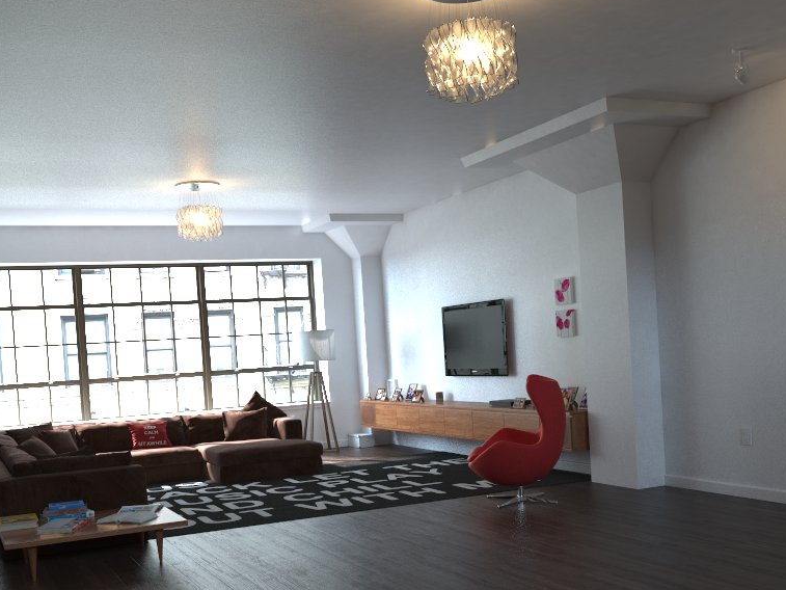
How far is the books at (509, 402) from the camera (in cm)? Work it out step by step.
Edge pixels: (488, 402), (530, 402)
True size ≈ 43.6 cm
Size in pixels = 530 - 488 = 42 px
Focal length ≈ 920 px
Depth = focal length * true size / size in pixels = 920 * 43.6 / 42 = 955.0 cm
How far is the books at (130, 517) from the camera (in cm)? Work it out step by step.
Edge pixels: (98, 518), (154, 518)
True size ≈ 37.0 cm
Size in pixels = 154 - 98 = 56 px
Depth = focal length * true size / size in pixels = 920 * 37.0 / 56 = 607.9 cm
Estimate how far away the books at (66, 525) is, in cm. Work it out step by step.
Edge pixels: (41, 524), (88, 523)
True size ≈ 30.2 cm
Size in pixels = sqrt((88 - 41)^2 + (524 - 523)^2) = 47 px
Depth = focal length * true size / size in pixels = 920 * 30.2 / 47 = 591.1 cm
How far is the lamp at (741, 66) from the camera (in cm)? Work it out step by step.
Edge pixels: (742, 48), (742, 85)
True size ≈ 22.8 cm
Size in pixels = 85 - 48 = 37 px
Depth = focal length * true size / size in pixels = 920 * 22.8 / 37 = 566.9 cm
